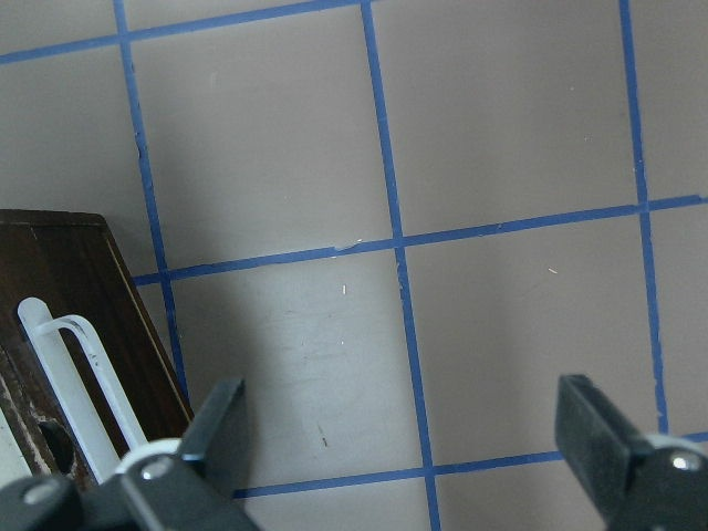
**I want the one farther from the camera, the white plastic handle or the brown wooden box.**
brown wooden box

